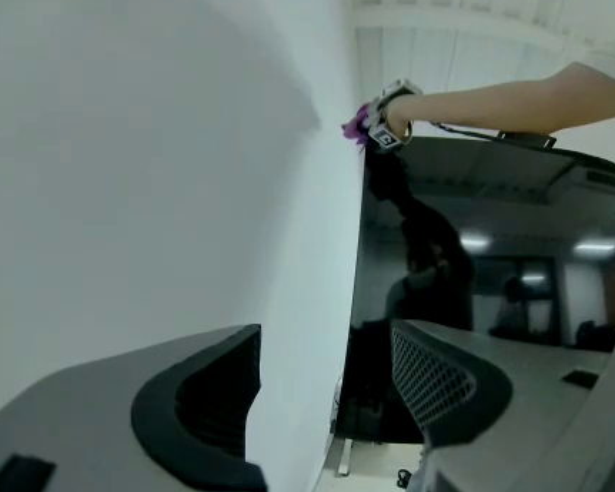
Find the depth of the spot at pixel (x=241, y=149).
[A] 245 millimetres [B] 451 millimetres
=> A
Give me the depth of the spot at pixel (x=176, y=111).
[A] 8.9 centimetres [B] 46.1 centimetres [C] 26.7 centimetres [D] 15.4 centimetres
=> D
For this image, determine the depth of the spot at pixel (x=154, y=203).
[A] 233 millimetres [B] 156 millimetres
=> B
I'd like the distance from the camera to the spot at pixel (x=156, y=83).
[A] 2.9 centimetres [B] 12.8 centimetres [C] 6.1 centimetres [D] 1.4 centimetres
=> B
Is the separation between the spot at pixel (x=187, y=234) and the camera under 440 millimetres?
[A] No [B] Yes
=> B
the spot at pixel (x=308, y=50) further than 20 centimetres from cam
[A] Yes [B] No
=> A
